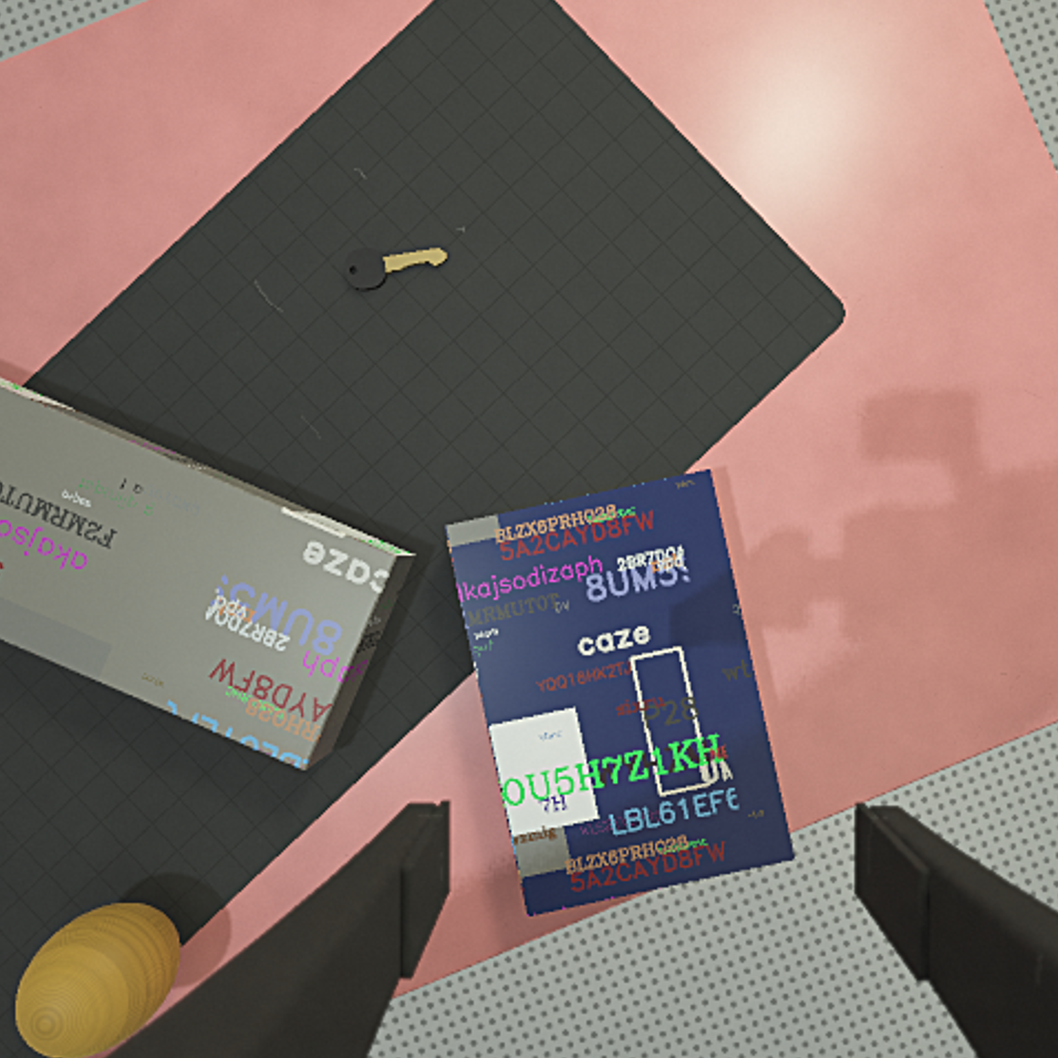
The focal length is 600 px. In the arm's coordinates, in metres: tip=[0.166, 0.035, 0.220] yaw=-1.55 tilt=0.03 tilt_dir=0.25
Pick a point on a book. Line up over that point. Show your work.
Book: at (618, 693)
Spot straight below the gripper: (626, 680)
Error right in the picture ≈ -0.003 m
Error up in the picture ≈ -0.006 m
Picture right, in the arm's axes = (cos(yaw), sin(yaw)) = (cos(-1.55), sin(-1.55)) = (0.021, -1.000)
Picture up, in the arm's axes = (-sin(yaw), cos(yaw)) = (1.000, 0.021)
Move = error right × picture right + error up × picture up = -0.003 × (0.021, -1.000) + (-0.006) × (1.000, 0.021) = (-0.006, 0.003) m
Target = tip + move = (0.166, 0.035) + (-0.006, 0.003) = (0.160, 0.038) m
Length of the move = √((-0.006)² + 0.003²) = 0.007 m
Lined up before moving (within 0.02 m)? 0.007 < 0.02, so yes
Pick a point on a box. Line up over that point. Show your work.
Box: at (109, 556)
Spot straight below the gripper: (626, 680)
Error right in the picture ≈ -0.234 m
Error up in the picture ≈ 0.055 m
Picture right, in the arm's axes = (cos(yaw), sin(yaw)) = (cos(-1.55), sin(-1.55)) = (0.021, -1.000)
Picture up, in the arm's axes = (-sin(yaw), cos(yaw)) = (1.000, 0.021)
Move = error right × picture right + error up × picture up = -0.234 × (0.021, -1.000) + 0.055 × (1.000, 0.021) = (0.050, 0.235) m
Target = tip + move = (0.166, 0.035) + (0.050, 0.235) = (0.216, 0.270) m
Length of the move = √(0.050² + 0.235²) = 0.240 m
Lined up before moving (within 0.02 m)? 0.240 ≥ 0.02, so no
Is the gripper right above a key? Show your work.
Key: at (381, 266)
Spot straight below the gripper: (626, 680)
Error right in the picture ≈ -0.121 m
Error up in the picture ≈ 0.199 m
Picture right, in the arm's axes = (cos(yaw), sin(yaw)) = (cos(-1.55), sin(-1.55)) = (0.021, -1.000)
Picture up, in the arm's axes = (-sin(yaw), cos(yaw)) = (1.000, 0.021)
Move = error right × picture right + error up × picture up = -0.121 × (0.021, -1.000) + 0.199 × (1.000, 0.021) = (0.196, 0.125) m
Target = tip + move = (0.166, 0.035) + (0.196, 0.125) = (0.362, 0.160) m
Length of the move = √(0.196² + 0.125²) = 0.232 m
Lined up (within 0.02 m)? 0.232 ≥ 0.02, so no
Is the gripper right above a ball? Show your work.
Ball: at (98, 981)
Spot straight below the gripper: (626, 680)
Error right in the picture ≈ -0.219 m
Error up in the picture ≈ -0.121 m
Picture right, in the arm's axes = (cos(yaw), sin(yaw)) = (cos(-1.55), sin(-1.55)) = (0.021, -1.000)
Picture up, in the arm's axes = (-sin(yaw), cos(yaw)) = (1.000, 0.021)
Move = error right × picture right + error up × picture up = -0.219 × (0.021, -1.000) + (-0.121) × (1.000, 0.021) = (-0.126, 0.216) m
Target = tip + move = (0.166, 0.035) + (-0.126, 0.216) = (0.040, 0.251) m
Length of the move = √((-0.126)² + 0.216²) = 0.250 m
Lined up (within 0.02 m)? 0.250 ≥ 0.02, so no
